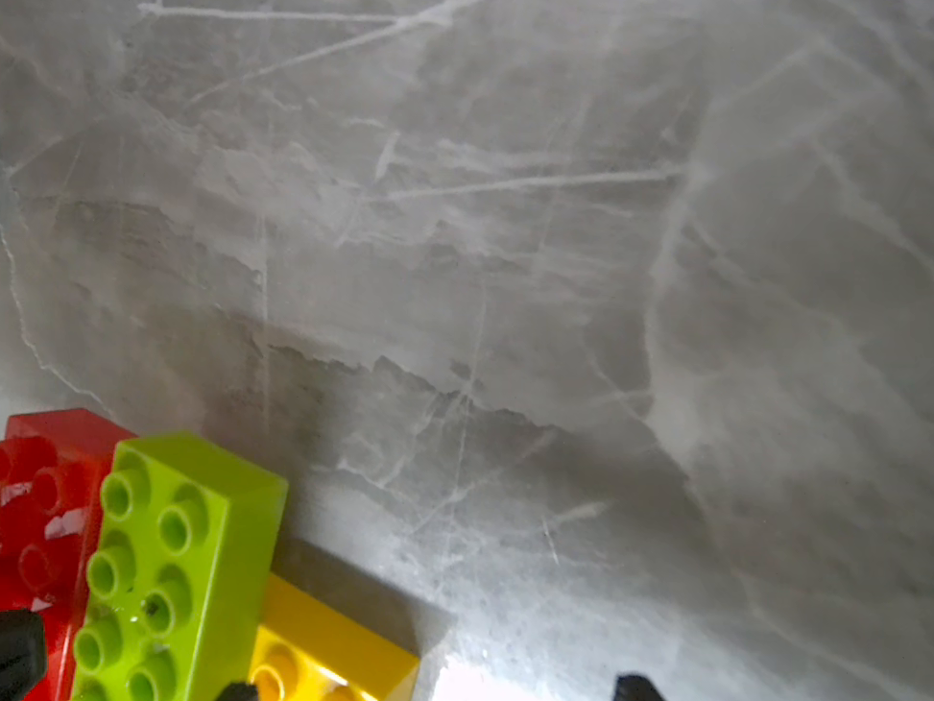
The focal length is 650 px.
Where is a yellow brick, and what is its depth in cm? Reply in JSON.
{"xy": [330, 672], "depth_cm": 13.5}
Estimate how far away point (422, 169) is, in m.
0.146
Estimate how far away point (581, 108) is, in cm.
13.1
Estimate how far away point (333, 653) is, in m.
0.139
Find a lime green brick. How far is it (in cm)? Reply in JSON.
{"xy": [177, 572], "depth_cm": 12.8}
